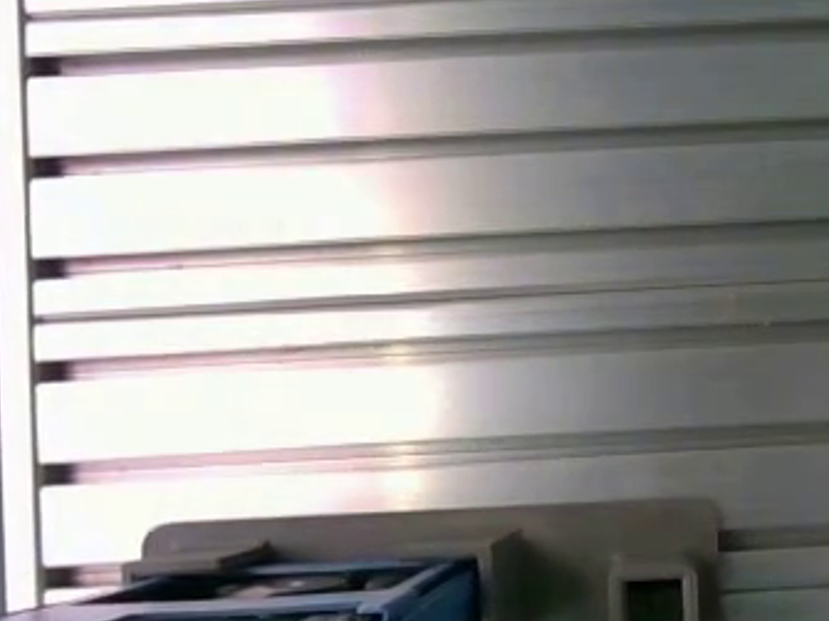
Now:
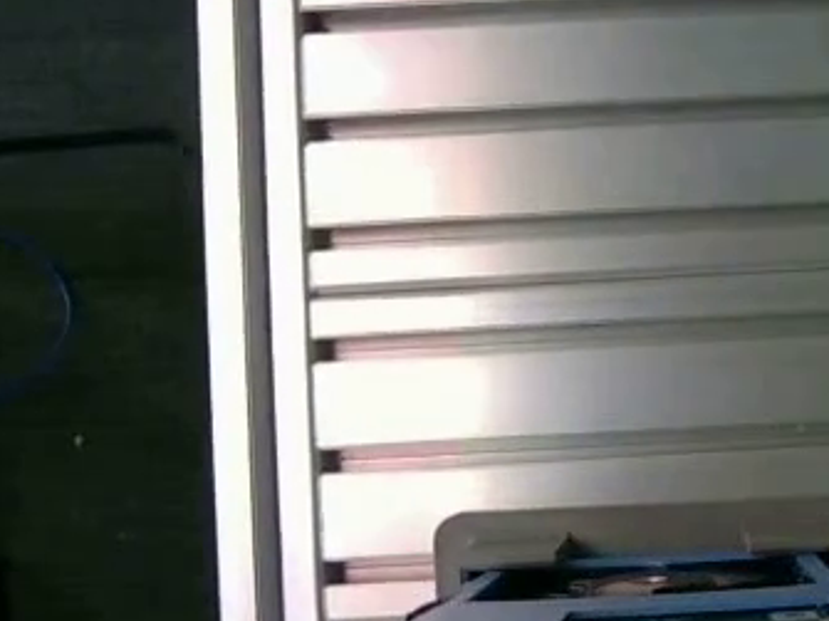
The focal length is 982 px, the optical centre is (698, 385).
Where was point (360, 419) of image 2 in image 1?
[80, 435]
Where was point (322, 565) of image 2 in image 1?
[43, 570]
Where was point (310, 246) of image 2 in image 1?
[35, 275]
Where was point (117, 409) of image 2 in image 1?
hidden
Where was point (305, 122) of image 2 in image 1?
[31, 160]
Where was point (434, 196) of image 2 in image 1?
[150, 229]
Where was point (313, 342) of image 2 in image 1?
[36, 364]
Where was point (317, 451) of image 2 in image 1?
[40, 465]
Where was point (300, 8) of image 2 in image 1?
[26, 54]
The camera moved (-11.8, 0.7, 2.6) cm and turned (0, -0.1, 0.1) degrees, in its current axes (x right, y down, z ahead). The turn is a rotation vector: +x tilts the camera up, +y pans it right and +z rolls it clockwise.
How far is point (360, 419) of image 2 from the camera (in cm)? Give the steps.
In image 1: (80, 435)
Lens distortion: too large to triangulate
Depth: about 35.0 cm
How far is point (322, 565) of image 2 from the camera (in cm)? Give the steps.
In image 1: (43, 570)
Lens distortion: too large to triangulate
Depth: about 34.9 cm
